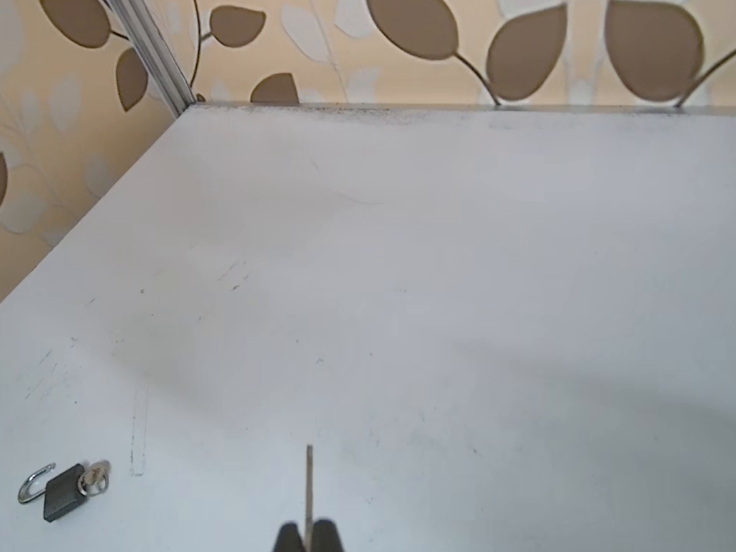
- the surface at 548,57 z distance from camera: 493 millimeters
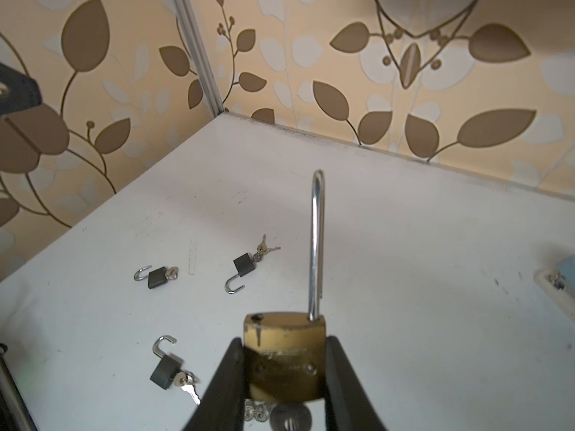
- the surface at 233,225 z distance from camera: 509 millimeters
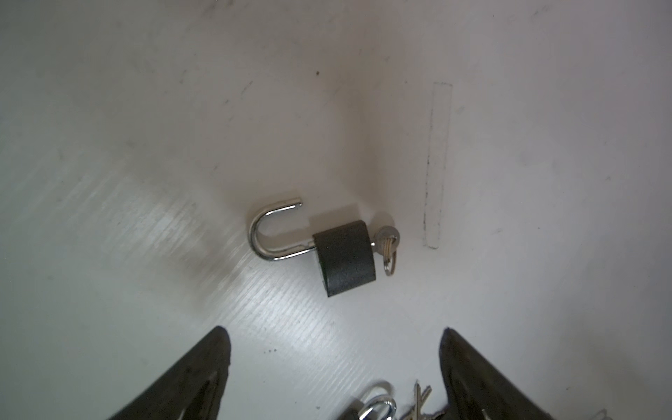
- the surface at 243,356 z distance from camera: 128 millimeters
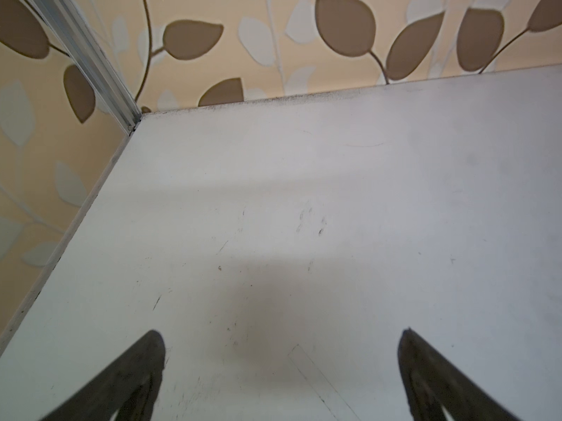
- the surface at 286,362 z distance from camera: 194 millimeters
